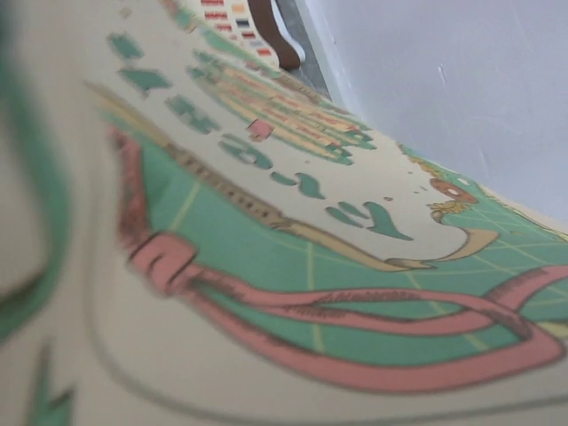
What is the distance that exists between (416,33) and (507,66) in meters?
0.09

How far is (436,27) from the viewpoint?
30.4cm

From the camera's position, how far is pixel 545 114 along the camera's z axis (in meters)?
0.26

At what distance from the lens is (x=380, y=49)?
353 millimetres

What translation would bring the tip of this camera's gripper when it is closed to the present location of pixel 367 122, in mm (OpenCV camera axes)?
(98, -124, 239)

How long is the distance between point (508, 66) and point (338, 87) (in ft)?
0.54

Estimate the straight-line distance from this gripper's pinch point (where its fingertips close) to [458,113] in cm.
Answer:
25.2

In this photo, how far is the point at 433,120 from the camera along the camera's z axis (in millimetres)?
329

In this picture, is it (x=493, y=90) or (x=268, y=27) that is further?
(x=268, y=27)

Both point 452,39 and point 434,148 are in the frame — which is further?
point 434,148

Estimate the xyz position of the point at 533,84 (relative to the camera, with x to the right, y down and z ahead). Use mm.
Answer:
(191, -98, 260)

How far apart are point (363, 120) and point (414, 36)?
0.10 meters

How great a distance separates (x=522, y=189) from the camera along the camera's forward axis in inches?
11.22

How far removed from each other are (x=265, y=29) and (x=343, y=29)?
9.4 cm

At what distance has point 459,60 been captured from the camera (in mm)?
296

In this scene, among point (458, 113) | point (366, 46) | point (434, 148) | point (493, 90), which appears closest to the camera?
point (493, 90)

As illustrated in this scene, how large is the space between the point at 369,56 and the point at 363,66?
1.2cm

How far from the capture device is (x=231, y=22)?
325 millimetres

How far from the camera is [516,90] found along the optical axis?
0.27 metres

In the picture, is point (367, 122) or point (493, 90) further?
point (367, 122)

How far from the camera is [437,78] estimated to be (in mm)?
315

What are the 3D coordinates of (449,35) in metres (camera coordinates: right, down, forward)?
(0.144, -0.154, 0.296)

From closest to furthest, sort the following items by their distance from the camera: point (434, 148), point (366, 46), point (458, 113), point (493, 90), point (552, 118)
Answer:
point (552, 118), point (493, 90), point (458, 113), point (434, 148), point (366, 46)

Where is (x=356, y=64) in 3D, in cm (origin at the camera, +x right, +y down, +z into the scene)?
(8.1, -16.5, 38.0)

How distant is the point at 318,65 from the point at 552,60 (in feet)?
0.68
